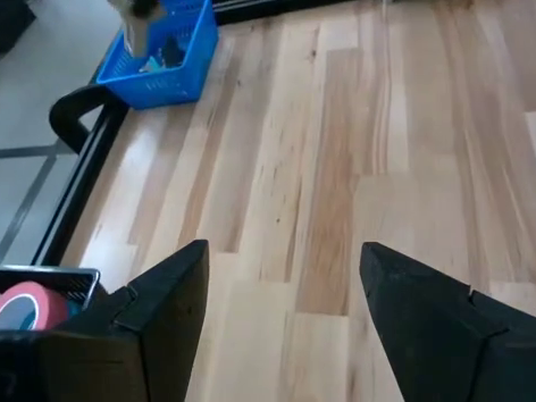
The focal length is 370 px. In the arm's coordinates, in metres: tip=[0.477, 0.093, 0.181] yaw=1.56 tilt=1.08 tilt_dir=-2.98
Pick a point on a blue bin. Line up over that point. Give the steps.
Blue bin: pixel (164, 52)
Going straight down, the gripper lands at: (349, 393)
Error right in the image ≈ -0.150 m
Error up in the image ≈ 0.359 m
Image right, in the arm's axes = (cos(yaw), sin(yaw)) = (cos(1.56), sin(1.56)) = (0.011, 1.000)
Image up, in the arm's axes = (-sin(yaw), cos(yaw)) = (-1.000, 0.011)
Move = error right * image right + error up * image up = -0.150 * (0.011, 1.000) + 0.359 * (-1.000, 0.011) = (-0.361, -0.146) m
New position = tip + move = (0.477, 0.093) + (-0.361, -0.146) = (0.116, -0.053) m
Distance to move = sqrt((-0.361)^2 + (-0.146)^2) = 0.389 m
Lined up before moving (within 0.02 m)? 0.389 >= 0.02, so no
